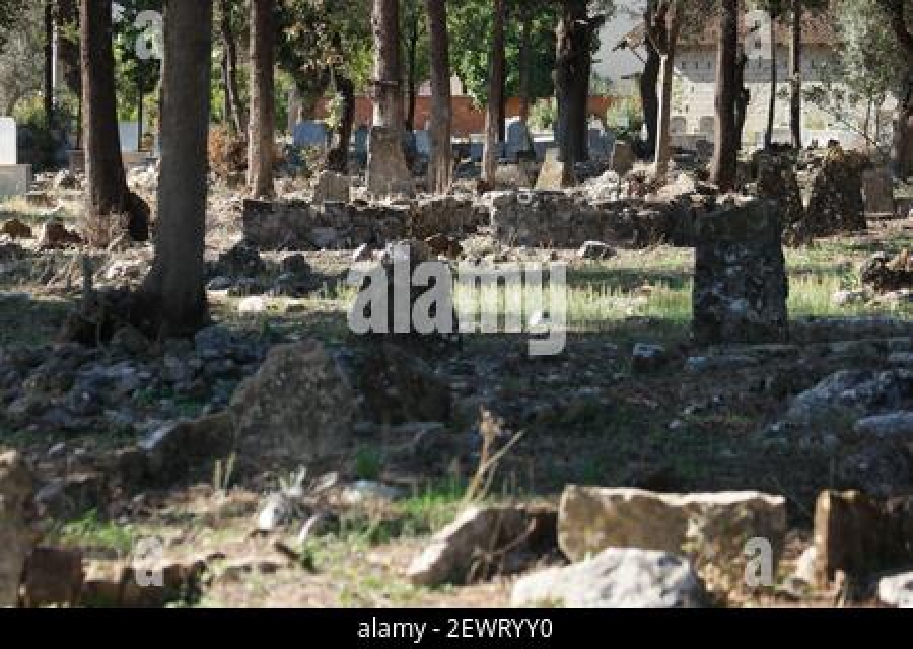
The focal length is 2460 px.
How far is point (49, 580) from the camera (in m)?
9.053
